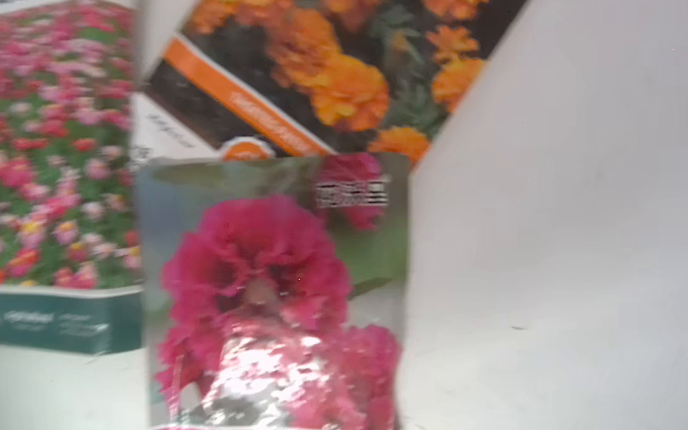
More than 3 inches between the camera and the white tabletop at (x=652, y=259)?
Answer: yes
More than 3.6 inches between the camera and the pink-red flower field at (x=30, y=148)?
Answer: yes
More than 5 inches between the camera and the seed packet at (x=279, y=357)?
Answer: yes
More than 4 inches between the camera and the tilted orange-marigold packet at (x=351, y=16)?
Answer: yes
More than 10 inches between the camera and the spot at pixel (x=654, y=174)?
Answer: no
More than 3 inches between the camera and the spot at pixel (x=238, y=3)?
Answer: yes
